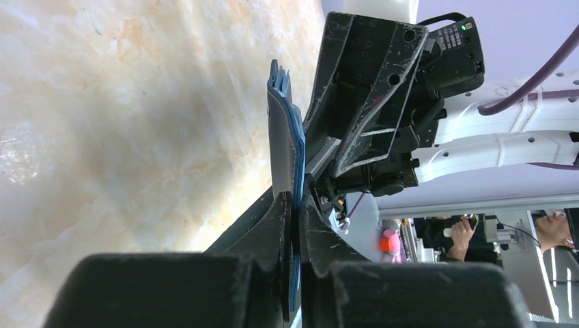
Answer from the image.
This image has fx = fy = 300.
**Question:** Of the spot at (x=227, y=105) and the spot at (x=136, y=212), which one is farther from the camera?
**Answer:** spot at (x=227, y=105)

**Question:** Ranking the spot at (x=258, y=165) and the spot at (x=150, y=121) by distance from the camera, which comes out farther?
**Answer:** spot at (x=258, y=165)

**Question:** Relative to the camera, is the spot at (x=172, y=150) nearer than the spot at (x=131, y=152)?
**Answer:** nope

**Question:** Has the spot at (x=138, y=22) got more than 10 cm of space between it and the camera?
**Answer:** yep

